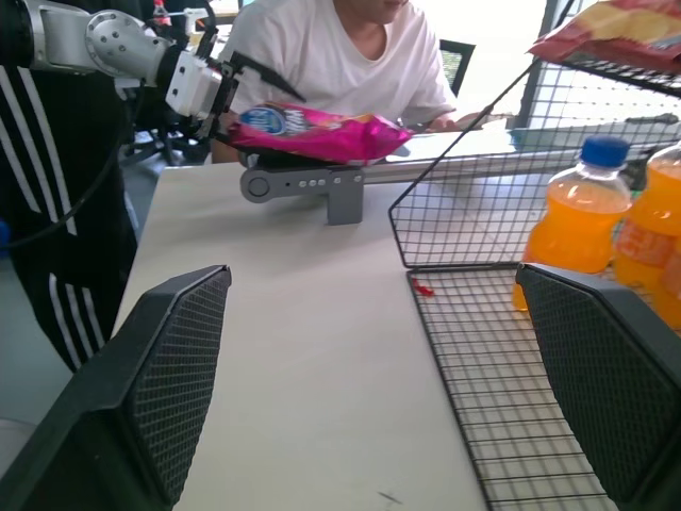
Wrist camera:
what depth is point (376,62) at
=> Roughly 83.7 centimetres.
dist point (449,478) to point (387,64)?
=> Roughly 80.0 centimetres.
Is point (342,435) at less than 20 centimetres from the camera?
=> No.
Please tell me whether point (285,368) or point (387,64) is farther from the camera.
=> Point (387,64).
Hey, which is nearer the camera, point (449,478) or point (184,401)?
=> Point (184,401).
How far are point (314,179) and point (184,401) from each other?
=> Roughly 41.0 centimetres.
